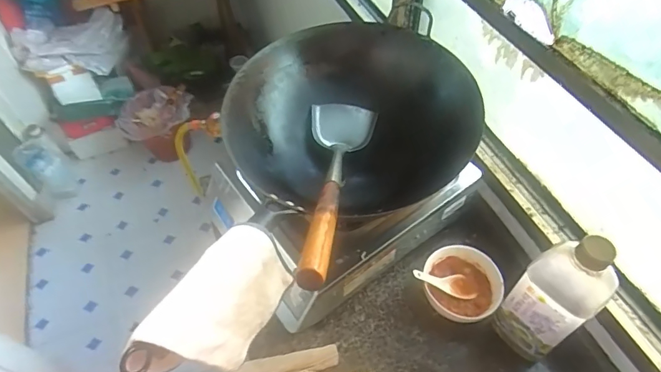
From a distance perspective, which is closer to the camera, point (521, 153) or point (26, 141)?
point (521, 153)

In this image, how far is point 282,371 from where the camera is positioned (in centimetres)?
60.4

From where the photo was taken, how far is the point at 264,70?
0.66m

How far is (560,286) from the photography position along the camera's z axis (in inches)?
21.77

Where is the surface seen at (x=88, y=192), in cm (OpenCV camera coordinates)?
(-95.0, 2.6, 167.8)

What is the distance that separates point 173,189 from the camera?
5.681ft

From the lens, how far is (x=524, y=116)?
63.0cm

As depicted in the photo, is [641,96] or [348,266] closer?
[641,96]

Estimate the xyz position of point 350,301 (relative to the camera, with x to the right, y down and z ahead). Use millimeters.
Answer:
(31, 182, 675)

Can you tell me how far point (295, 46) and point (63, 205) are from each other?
139.0cm

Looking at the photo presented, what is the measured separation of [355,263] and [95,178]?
1.50 meters

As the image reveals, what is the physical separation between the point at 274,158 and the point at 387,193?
174mm

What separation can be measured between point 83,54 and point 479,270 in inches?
61.16

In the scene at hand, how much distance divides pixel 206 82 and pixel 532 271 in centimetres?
157.3

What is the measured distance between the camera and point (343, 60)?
0.68 m

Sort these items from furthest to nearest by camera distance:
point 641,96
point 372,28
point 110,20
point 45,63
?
1. point 110,20
2. point 45,63
3. point 372,28
4. point 641,96

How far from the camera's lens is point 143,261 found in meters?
1.55

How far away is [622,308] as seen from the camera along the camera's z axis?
53.9 cm

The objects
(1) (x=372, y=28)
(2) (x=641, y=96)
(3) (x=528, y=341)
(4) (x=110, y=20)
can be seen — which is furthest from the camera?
(4) (x=110, y=20)

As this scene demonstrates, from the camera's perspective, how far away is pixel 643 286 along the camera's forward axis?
529 mm

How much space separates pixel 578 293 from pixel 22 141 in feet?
6.05

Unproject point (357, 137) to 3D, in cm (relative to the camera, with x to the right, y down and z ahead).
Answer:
(4.2, -7.5, 66.4)

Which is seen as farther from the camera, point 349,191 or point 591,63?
point 349,191
